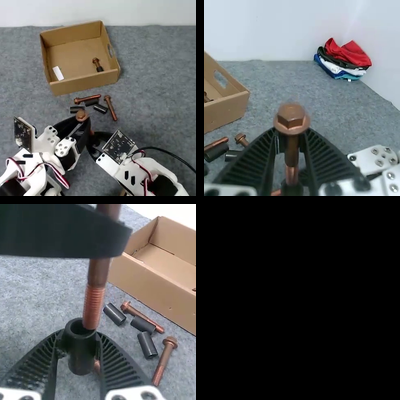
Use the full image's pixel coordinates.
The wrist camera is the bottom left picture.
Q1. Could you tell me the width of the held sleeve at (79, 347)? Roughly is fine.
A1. 22mm

